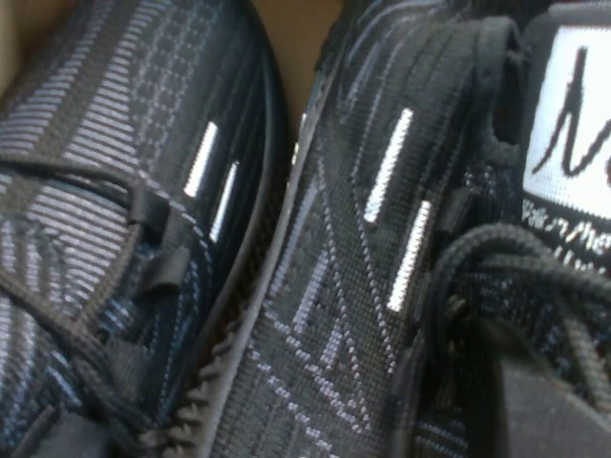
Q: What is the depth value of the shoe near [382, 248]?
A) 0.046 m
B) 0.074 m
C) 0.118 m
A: C
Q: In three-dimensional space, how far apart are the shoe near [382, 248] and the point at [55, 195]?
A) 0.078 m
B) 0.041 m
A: A
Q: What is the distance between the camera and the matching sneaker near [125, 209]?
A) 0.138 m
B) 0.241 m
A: A
